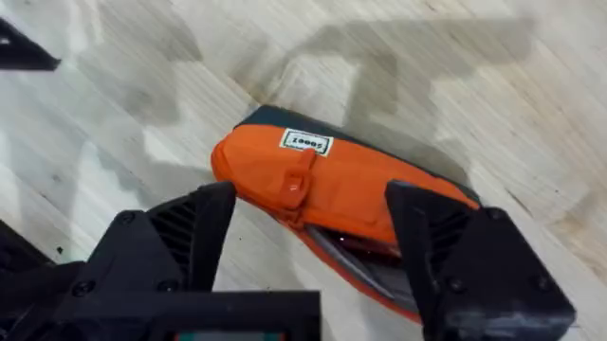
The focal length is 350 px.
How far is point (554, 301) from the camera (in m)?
0.10
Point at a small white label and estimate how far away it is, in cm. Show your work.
Position in the image: (298, 140)
Edge pixels: (283, 137), (330, 147)
Size in the image = sqrt((330 - 283)**2 + (147 - 137)**2) = 48 px
True size ~ 3.6 cm
Depth = focal length * true size / size in the image = 350 * 3.6 / 48 = 26.2 cm
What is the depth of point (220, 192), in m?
0.17
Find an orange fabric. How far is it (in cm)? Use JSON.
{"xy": [338, 181], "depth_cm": 22.9}
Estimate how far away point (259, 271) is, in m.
0.34
